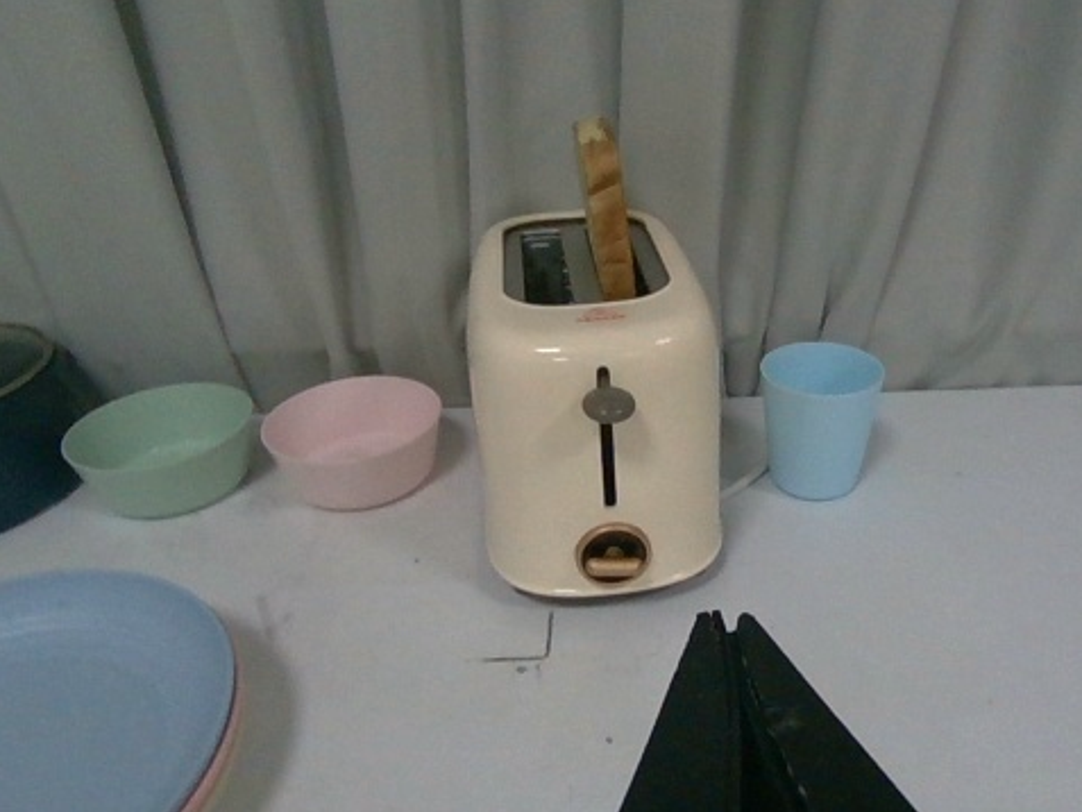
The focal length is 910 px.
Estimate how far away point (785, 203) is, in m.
0.610
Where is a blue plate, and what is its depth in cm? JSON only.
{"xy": [62, 699], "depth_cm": 43.7}
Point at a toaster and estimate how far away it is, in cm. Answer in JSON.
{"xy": [597, 393], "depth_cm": 41.4}
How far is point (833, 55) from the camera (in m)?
0.544
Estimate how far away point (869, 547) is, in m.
0.538
